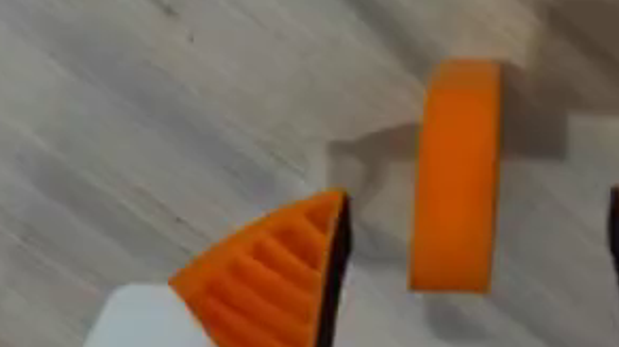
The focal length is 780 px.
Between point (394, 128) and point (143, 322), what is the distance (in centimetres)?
12.2

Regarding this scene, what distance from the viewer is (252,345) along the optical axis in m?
0.171

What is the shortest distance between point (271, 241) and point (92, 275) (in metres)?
0.149

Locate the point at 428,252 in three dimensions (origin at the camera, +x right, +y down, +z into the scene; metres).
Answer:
(0.028, 0.019, 0.185)

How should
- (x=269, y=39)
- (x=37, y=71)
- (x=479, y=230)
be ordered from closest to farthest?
(x=479, y=230) → (x=269, y=39) → (x=37, y=71)

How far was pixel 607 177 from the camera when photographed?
25.3cm

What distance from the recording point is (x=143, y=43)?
0.909ft

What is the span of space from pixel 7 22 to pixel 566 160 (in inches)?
7.63

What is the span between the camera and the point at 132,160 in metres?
0.294

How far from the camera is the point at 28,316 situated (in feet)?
1.077

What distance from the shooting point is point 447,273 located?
18.3cm

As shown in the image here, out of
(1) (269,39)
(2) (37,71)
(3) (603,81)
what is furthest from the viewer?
(2) (37,71)

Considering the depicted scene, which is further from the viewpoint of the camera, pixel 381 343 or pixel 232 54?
pixel 381 343

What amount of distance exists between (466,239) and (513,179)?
85mm

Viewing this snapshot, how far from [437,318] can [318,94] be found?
0.094 meters

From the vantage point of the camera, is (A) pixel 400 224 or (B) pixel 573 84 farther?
(A) pixel 400 224

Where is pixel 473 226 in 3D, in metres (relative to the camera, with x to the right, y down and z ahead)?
(0.039, 0.013, 0.184)

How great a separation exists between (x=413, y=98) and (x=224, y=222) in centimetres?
8.5

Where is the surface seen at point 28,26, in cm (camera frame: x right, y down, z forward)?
(-9.2, -4.9, 28.5)

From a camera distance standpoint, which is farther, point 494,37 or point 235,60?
point 235,60

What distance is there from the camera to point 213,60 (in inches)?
10.76

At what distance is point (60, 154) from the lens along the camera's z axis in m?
0.300

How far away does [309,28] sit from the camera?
0.261m
